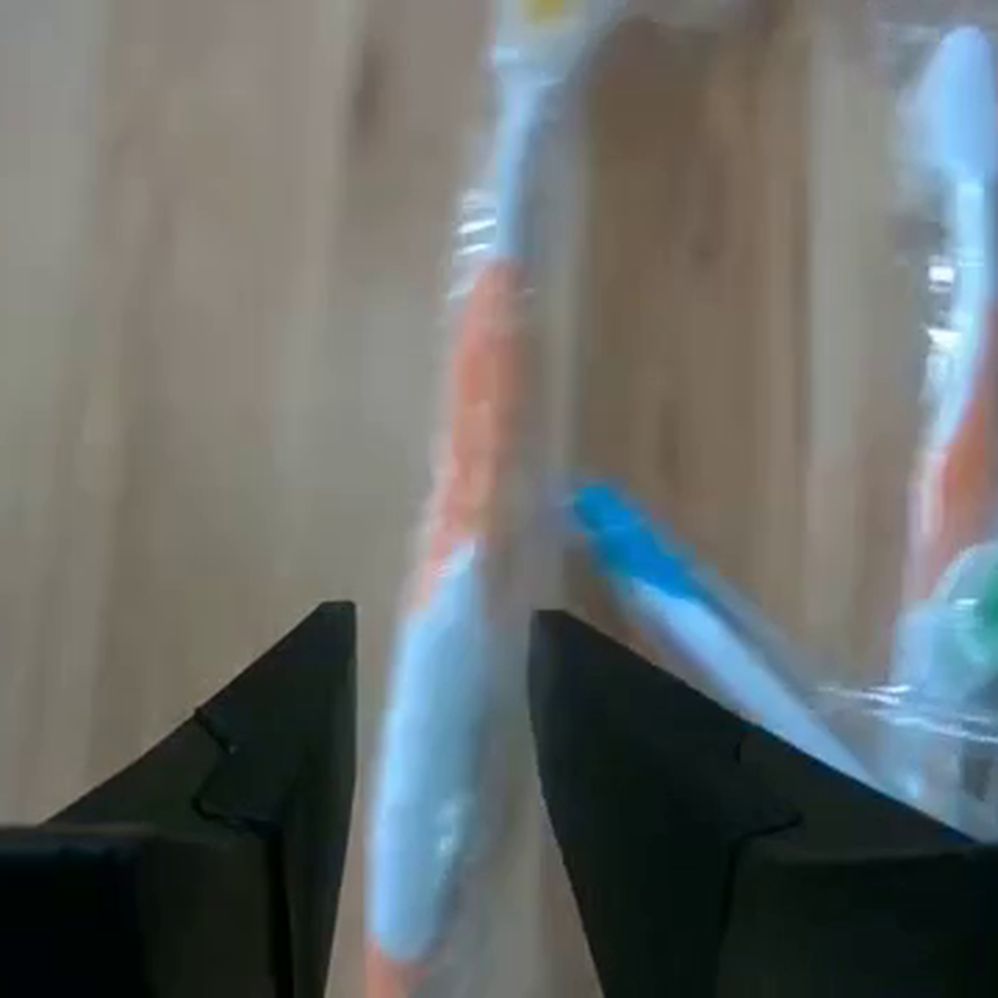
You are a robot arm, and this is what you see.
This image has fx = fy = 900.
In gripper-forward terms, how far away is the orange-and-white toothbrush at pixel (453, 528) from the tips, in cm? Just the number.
4.1
